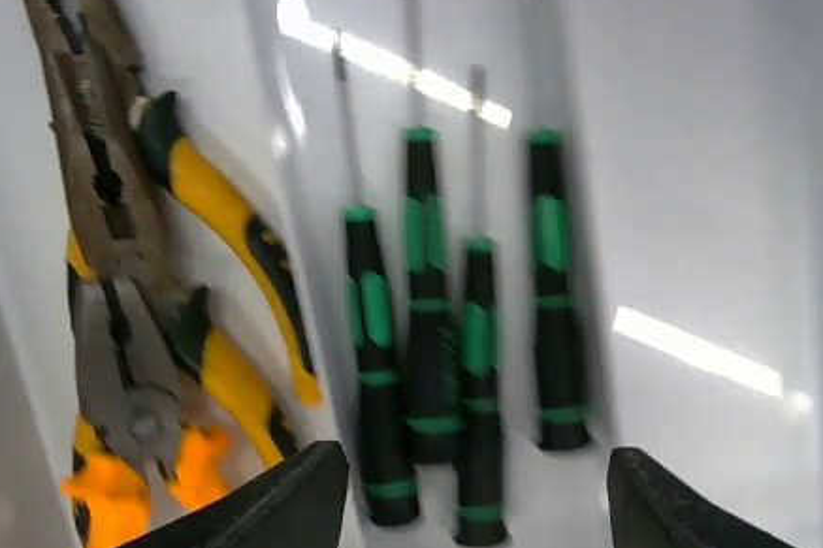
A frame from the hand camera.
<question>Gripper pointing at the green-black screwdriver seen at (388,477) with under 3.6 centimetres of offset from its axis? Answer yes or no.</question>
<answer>No</answer>
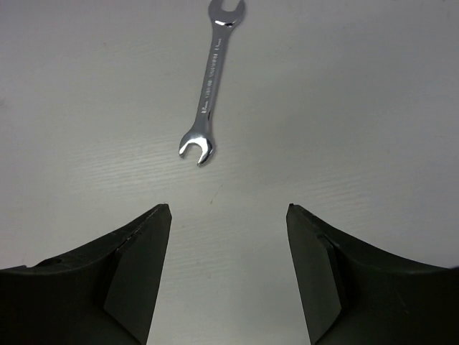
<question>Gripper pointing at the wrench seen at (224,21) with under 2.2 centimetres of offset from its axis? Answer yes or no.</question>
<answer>Yes</answer>
